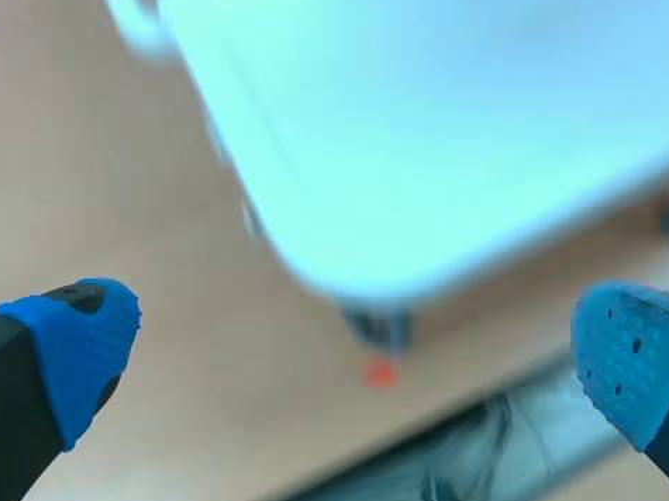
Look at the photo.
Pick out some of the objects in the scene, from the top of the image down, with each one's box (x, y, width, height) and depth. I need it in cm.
- black plastic part: [342, 310, 71, 43]; 36.1 cm
- small red object: [365, 360, 32, 30]; 45.4 cm

